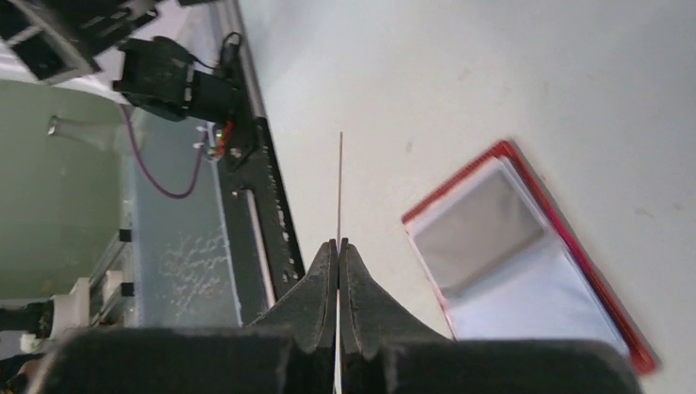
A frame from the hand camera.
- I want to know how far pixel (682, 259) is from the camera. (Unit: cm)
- Seen from the camera, pixel (682, 259) lies at a depth of 20.7 cm.
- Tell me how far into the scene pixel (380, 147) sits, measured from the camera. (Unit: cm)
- From where the picture was taken, pixel (380, 147) is about 37.2 cm away.
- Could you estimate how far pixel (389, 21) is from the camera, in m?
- Pixel (389, 21) sits 0.385 m from the camera.
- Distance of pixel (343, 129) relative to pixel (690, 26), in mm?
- From pixel (690, 26) to pixel (343, 129) it is 270 mm.
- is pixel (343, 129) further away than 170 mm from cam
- yep
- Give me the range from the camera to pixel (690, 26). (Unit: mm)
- From the lens, pixel (690, 26) is about 219 mm away.
